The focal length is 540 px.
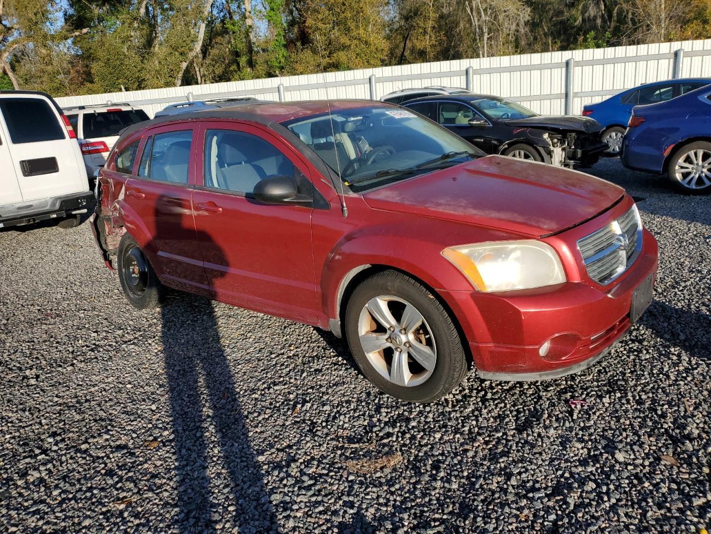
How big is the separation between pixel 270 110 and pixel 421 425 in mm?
2455

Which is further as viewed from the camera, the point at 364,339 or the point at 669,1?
the point at 669,1

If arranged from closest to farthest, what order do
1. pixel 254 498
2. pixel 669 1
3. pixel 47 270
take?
pixel 254 498 → pixel 47 270 → pixel 669 1

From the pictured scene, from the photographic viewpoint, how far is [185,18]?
3175 centimetres

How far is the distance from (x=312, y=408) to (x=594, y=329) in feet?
5.49

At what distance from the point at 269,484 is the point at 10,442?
5.67 feet

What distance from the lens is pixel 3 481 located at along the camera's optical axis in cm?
288

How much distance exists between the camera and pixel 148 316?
5.02m

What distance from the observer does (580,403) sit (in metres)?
3.08

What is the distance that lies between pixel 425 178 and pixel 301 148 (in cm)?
83

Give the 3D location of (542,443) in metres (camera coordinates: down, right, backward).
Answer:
(0.90, 0.96, -2.79)

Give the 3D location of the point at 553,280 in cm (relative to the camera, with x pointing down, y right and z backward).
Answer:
(7, 101, -278)

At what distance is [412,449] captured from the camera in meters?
2.85

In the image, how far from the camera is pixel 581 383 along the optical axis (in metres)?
3.26

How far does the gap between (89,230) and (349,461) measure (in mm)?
7729

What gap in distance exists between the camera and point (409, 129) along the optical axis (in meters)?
4.21

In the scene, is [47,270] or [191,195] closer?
[191,195]

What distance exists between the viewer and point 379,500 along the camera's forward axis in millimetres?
2516

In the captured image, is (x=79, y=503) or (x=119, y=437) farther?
(x=119, y=437)

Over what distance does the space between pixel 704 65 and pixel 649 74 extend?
1.45m

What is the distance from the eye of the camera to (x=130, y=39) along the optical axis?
103 feet

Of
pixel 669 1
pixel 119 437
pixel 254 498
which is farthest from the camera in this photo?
pixel 669 1

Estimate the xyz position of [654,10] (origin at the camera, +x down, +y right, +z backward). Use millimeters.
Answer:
(-12964, 15127, -27422)
